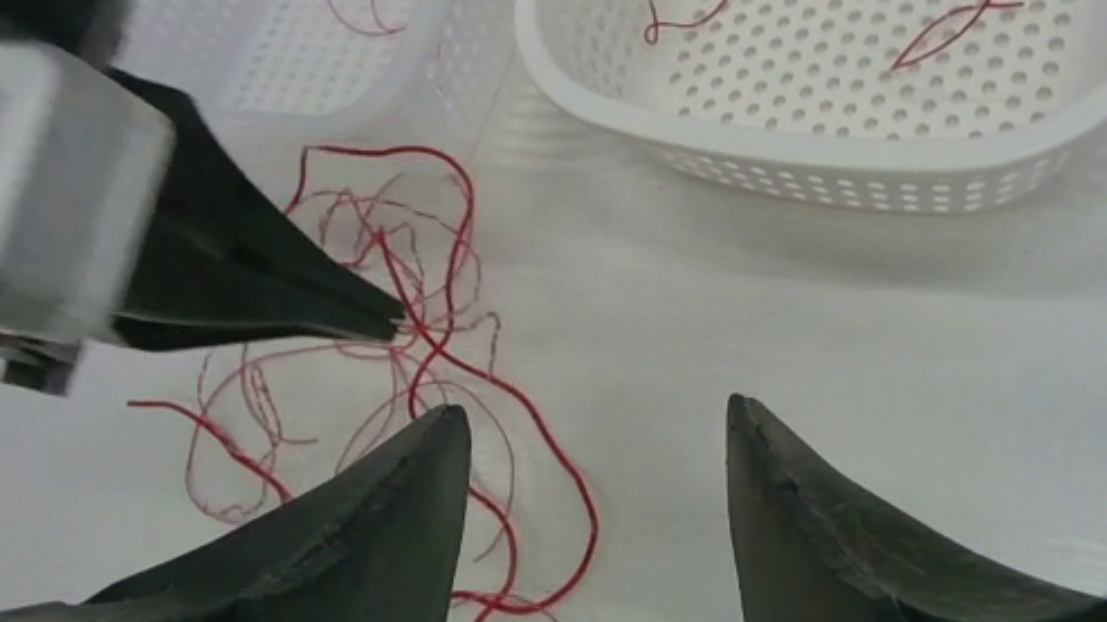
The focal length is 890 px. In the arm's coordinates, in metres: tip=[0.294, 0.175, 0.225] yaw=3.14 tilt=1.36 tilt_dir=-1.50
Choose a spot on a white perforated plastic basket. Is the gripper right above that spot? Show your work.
White perforated plastic basket: pixel (780, 99)
Going straight down, the gripper lands at: (811, 604)
Gap right in the picture ≈ 0.012 m (measured parallel to the ground, though from here the point appears left of the landing spot)
Gap up in the picture ≈ 0.213 m
Picture right, in the arm's axes = (cos(yaw), sin(yaw)) = (cos(3.14), sin(3.14)) = (-1.000, 0.002)
Picture up, in the arm's axes = (-sin(yaw), cos(yaw)) = (-0.002, -1.000)
Move = gap right · picture right + gap up · picture up = 0.012 · (-1.000, 0.002) + 0.213 · (-0.002, -1.000) = (-0.012, -0.213) m
New position = tip + move = (0.294, 0.175) + (-0.012, -0.213) = (0.282, -0.038) m
Distance to move = √((-0.012)² + (-0.213)²) = 0.213 m
Lined up (within 0.02 m)? 0.213 ≥ 0.02, so no
